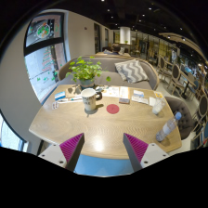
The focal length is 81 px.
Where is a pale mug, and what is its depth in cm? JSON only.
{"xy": [89, 98], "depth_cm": 47.0}
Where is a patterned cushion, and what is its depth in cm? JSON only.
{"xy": [131, 70], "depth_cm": 124.2}
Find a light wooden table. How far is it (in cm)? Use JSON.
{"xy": [102, 130], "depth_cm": 44.3}
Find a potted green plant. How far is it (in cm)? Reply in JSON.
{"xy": [85, 72], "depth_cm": 59.8}
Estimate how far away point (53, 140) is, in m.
0.373
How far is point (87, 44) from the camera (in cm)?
227.7
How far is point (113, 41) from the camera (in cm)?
489.7
